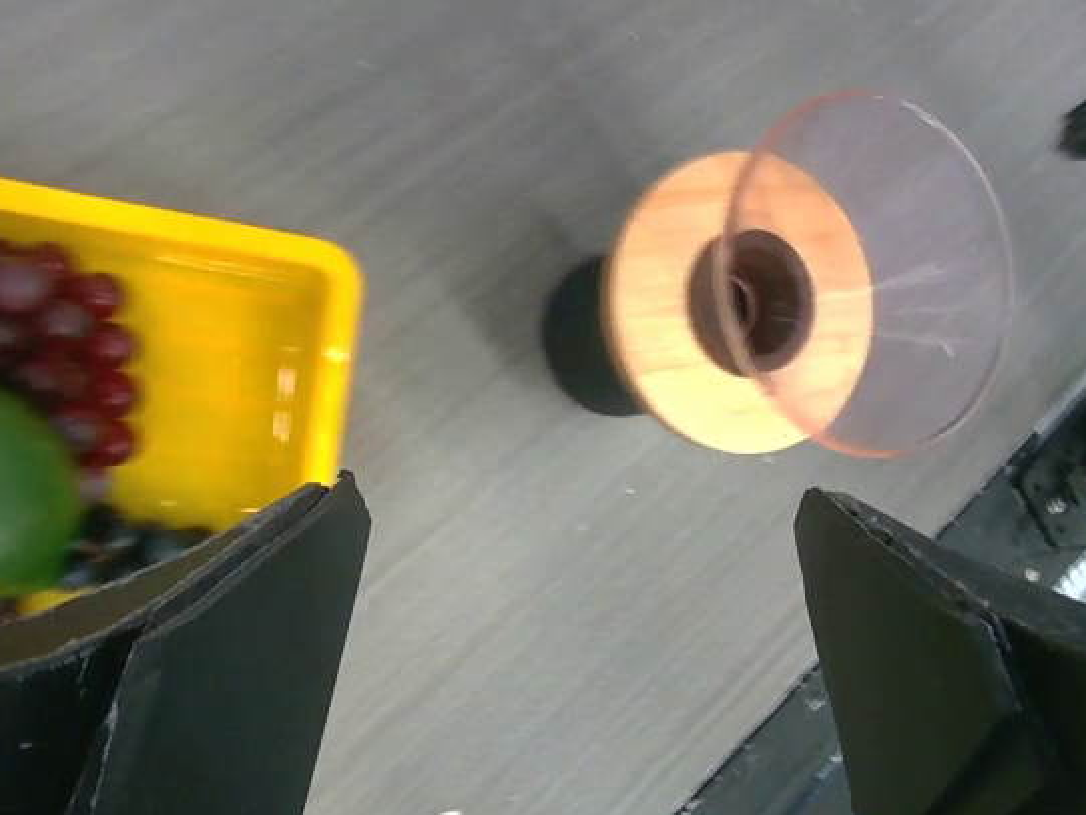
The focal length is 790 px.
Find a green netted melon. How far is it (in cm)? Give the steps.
Position in the image: (17, 506)
Edge pixels: (16, 400), (16, 593)
Size in the image = 593 - 400 = 193 px
Actual size ≈ 6.9 cm
Depth = focal length × actual size / size in the image = 790 × 6.9 / 193 = 28.2 cm
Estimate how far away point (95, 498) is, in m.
0.32
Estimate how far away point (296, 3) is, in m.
0.38
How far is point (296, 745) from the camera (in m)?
0.11
